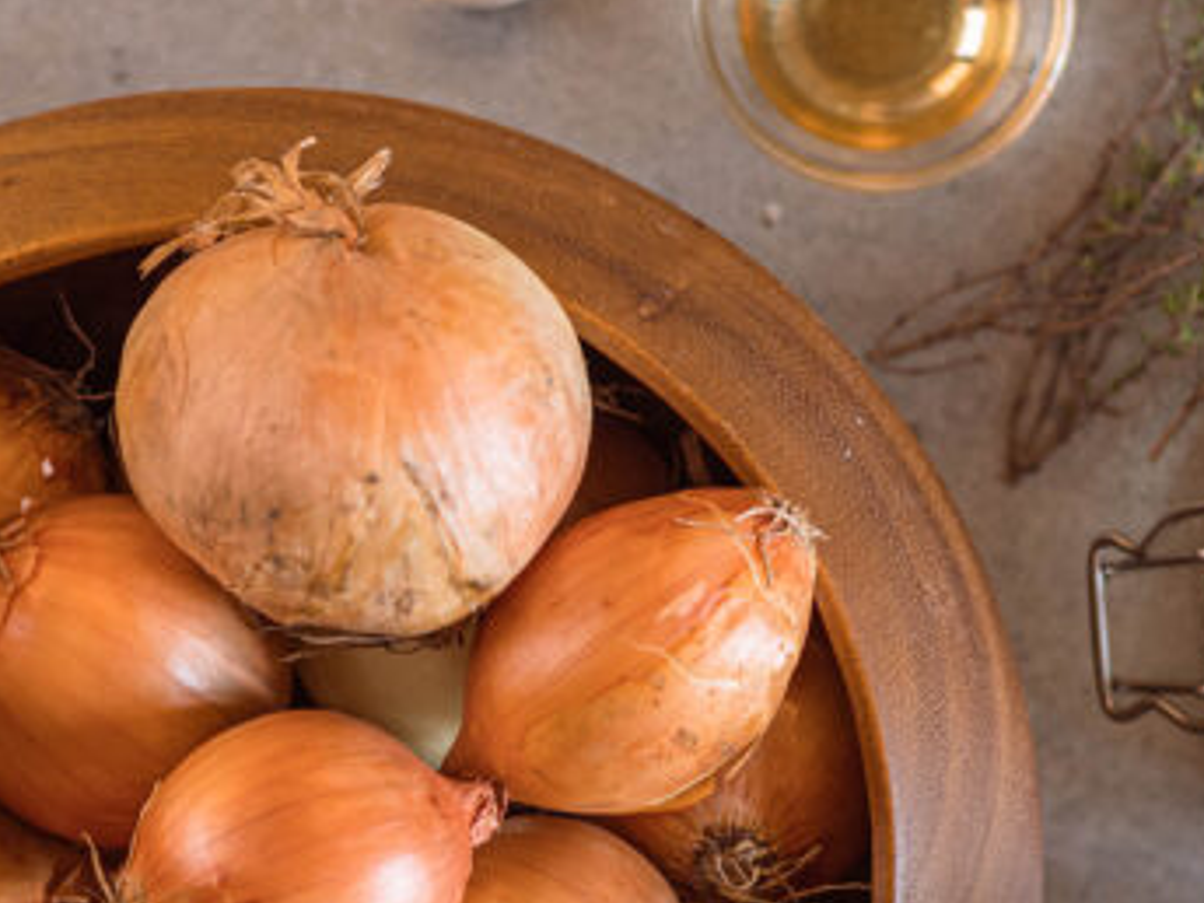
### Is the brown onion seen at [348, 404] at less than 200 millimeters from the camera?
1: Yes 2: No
2: No

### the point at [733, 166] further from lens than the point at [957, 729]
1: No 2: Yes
2: Yes

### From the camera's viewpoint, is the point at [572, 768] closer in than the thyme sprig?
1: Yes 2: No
1: Yes

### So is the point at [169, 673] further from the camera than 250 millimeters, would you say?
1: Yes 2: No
1: Yes

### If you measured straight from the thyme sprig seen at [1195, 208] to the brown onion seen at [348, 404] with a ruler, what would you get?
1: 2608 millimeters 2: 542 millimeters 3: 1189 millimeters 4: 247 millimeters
4: 247 millimeters

